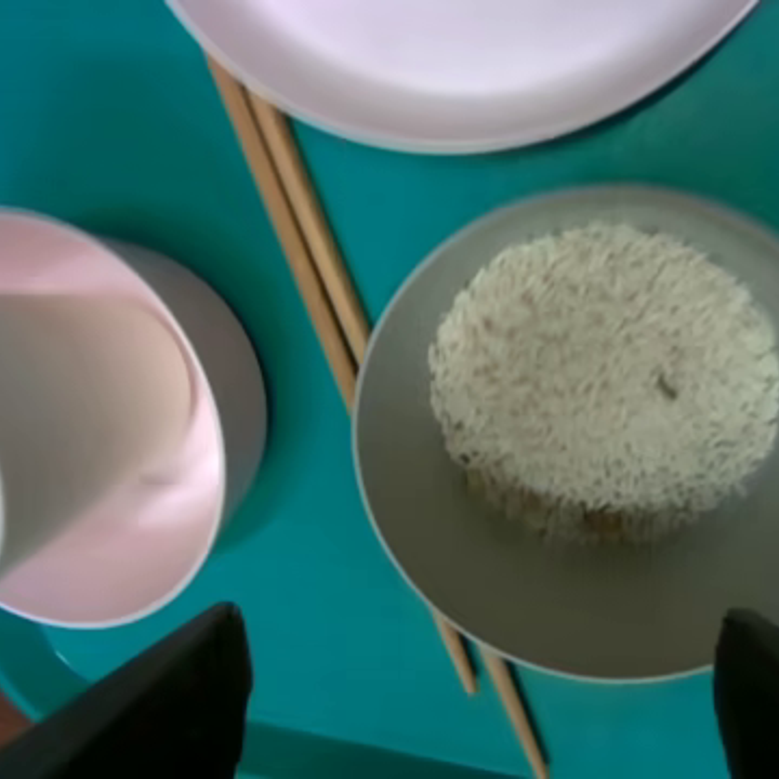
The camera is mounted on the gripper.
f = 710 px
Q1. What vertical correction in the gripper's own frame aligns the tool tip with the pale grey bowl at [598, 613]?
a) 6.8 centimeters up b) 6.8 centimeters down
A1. b

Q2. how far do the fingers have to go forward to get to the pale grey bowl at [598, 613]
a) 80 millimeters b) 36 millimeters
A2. a

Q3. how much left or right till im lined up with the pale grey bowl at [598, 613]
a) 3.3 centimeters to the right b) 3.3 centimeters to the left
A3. a

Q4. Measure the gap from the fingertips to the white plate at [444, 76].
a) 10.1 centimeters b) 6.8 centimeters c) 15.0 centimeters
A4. c

